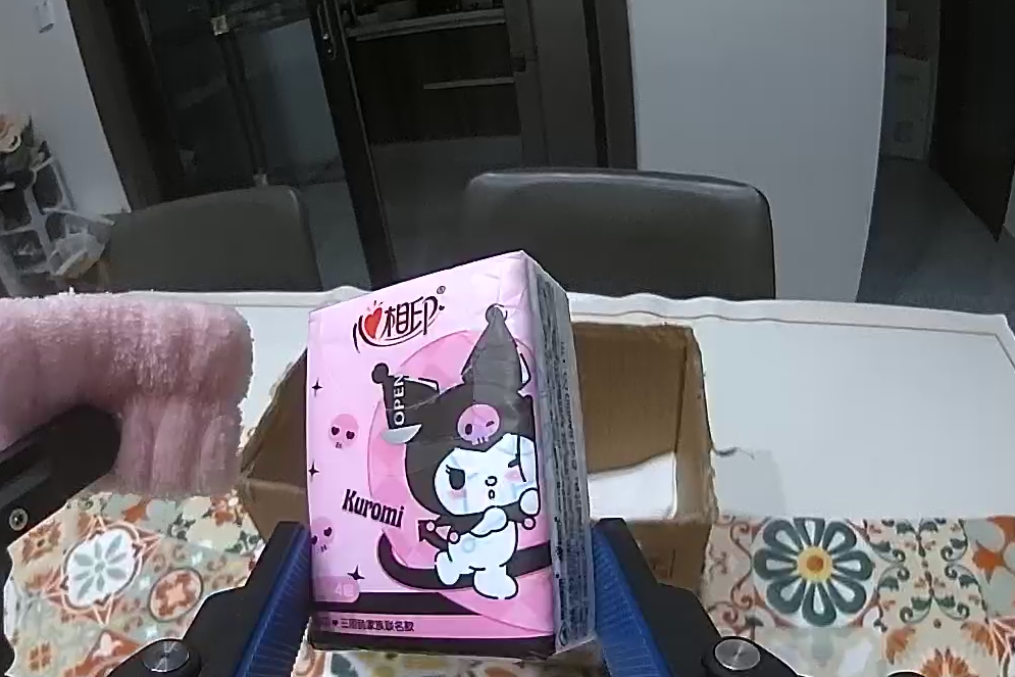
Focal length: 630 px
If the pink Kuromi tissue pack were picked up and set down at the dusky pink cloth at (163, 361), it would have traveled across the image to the left.
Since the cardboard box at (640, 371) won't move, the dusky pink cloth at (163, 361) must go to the right in the image to meet it.
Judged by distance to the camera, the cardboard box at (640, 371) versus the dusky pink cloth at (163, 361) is farther.
